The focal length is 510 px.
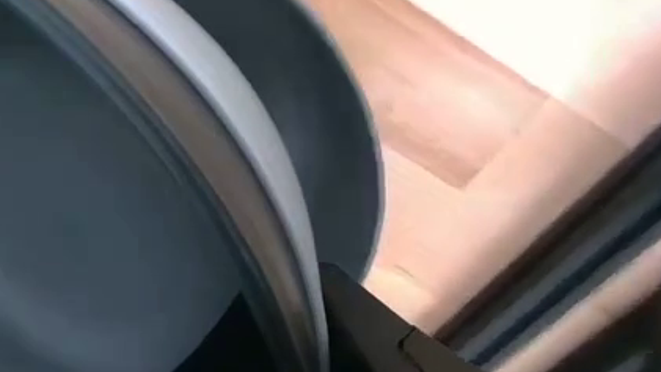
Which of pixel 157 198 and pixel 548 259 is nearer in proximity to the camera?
pixel 157 198

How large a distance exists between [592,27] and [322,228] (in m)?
0.107

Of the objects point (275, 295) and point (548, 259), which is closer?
point (275, 295)

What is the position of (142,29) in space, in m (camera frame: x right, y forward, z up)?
(-0.026, 0.067, 0.021)

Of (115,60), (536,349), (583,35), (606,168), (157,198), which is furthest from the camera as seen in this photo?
(536,349)

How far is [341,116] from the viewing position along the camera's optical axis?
0.127 meters

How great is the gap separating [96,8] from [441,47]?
0.430 ft

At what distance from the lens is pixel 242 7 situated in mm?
115

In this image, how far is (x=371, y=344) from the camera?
72 millimetres

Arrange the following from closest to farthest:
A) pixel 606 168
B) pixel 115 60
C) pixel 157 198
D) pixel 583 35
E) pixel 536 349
pixel 115 60, pixel 157 198, pixel 583 35, pixel 606 168, pixel 536 349

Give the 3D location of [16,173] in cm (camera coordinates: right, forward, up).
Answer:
(-7.7, 11.7, 0.3)

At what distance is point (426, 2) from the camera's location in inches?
6.58

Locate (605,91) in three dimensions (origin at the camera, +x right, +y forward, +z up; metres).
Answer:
(0.088, 0.180, 0.031)

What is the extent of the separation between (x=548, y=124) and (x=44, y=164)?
159 mm

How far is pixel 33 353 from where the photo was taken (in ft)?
0.424

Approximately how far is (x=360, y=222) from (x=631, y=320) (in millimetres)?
136

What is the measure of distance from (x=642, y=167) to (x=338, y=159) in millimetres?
118

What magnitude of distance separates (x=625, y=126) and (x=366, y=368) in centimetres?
15.6

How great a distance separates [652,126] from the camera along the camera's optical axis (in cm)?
18.6

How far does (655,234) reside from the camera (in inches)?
7.56

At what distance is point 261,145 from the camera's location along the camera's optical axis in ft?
0.264

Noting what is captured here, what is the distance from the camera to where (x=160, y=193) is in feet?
0.376

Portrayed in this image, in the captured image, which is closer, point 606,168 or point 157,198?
point 157,198
